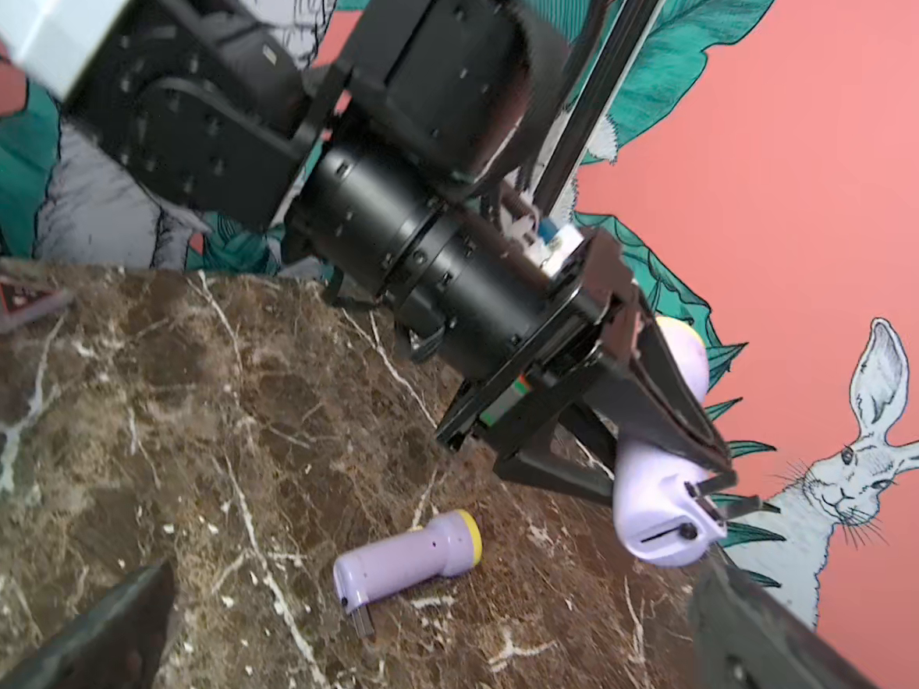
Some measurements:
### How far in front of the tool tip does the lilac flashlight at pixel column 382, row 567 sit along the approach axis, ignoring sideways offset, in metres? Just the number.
0.206

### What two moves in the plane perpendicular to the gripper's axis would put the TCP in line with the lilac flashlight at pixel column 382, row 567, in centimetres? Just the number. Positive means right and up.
[-3.8, -26.5]

